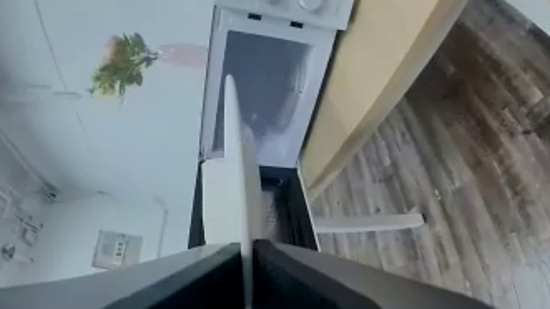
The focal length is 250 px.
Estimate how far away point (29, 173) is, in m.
2.521
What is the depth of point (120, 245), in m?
2.743
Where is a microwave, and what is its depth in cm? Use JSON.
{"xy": [276, 19], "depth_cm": 42.3}
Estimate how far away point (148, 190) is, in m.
2.755
